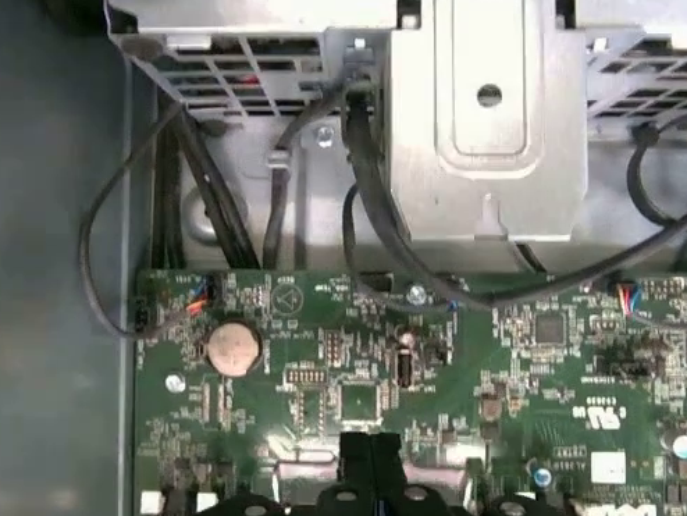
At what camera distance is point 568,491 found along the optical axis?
0.215 metres

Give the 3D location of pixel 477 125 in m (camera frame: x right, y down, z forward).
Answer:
(0.033, -0.032, 0.135)

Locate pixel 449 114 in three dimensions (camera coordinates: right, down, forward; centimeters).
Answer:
(2.6, -3.5, 13.5)

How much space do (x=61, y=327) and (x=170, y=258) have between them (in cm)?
6.6

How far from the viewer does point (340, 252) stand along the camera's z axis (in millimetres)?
231

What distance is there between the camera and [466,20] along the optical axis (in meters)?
0.135

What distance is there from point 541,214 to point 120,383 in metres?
0.164

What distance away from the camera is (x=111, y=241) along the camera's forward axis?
199 mm

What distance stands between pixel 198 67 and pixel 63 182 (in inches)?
2.13

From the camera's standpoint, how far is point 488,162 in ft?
0.443

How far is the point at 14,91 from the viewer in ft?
0.454

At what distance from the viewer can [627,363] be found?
0.214 metres

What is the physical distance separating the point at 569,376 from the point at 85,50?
21.0cm

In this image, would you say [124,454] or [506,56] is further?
[124,454]

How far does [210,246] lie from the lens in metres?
0.233

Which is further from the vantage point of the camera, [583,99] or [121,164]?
[121,164]

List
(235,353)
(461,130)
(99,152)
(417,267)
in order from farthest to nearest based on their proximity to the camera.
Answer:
(235,353)
(99,152)
(417,267)
(461,130)
